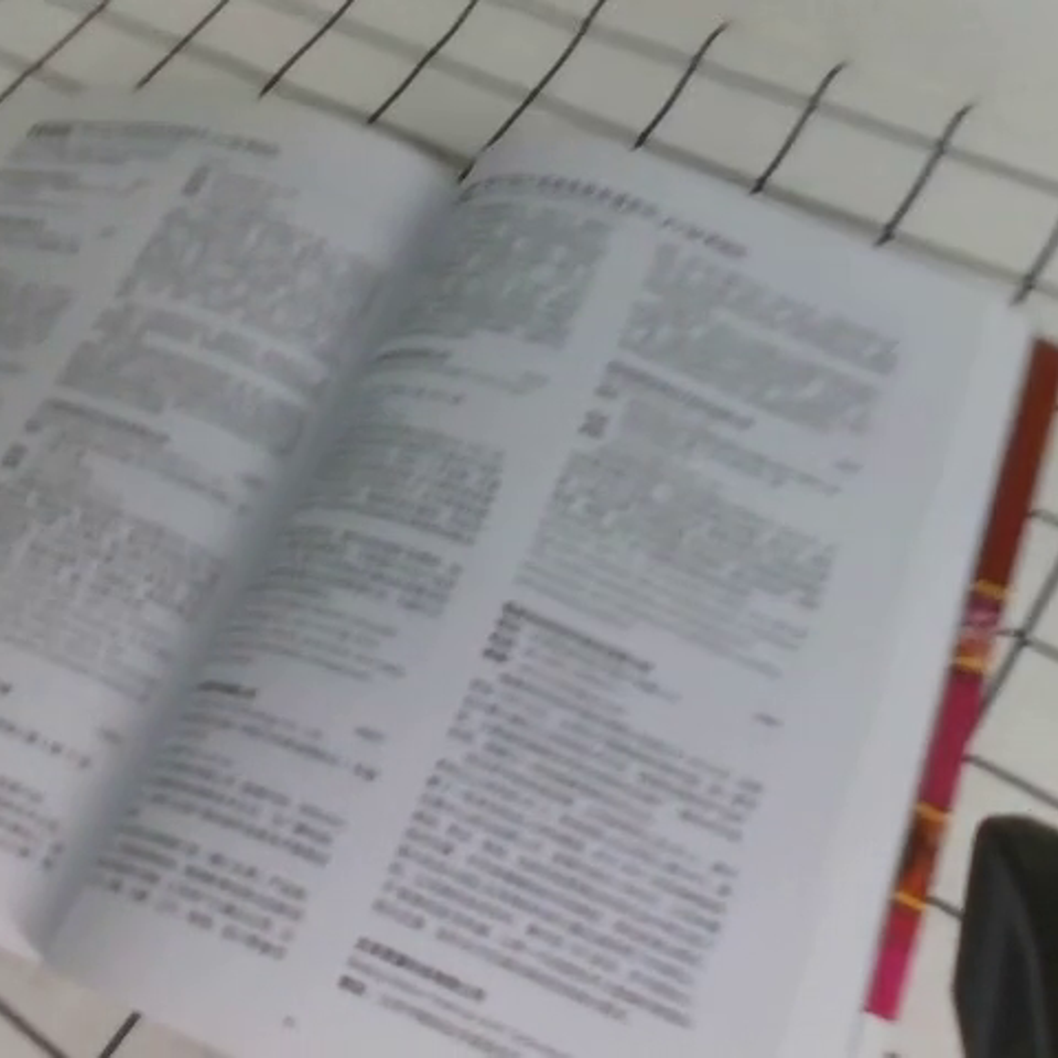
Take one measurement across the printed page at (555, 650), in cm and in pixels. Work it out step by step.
Real size ~ 20.6 cm
Edge pixels: (278, 540), (910, 792)
Size in pixels = sqrt((910 - 278)**2 + (792 - 540)**2) = 680 px
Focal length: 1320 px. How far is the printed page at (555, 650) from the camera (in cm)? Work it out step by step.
Distance = focal length * real size / size in pixels = 1320 * 20.6 / 680 = 40.0 cm
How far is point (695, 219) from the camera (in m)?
0.464
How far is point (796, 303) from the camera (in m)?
0.443
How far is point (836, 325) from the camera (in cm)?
43.5
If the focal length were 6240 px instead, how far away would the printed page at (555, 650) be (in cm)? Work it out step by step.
Distance = focal length * real size / size in pixels = 6240 * 20.6 / 680 = 189.0 cm
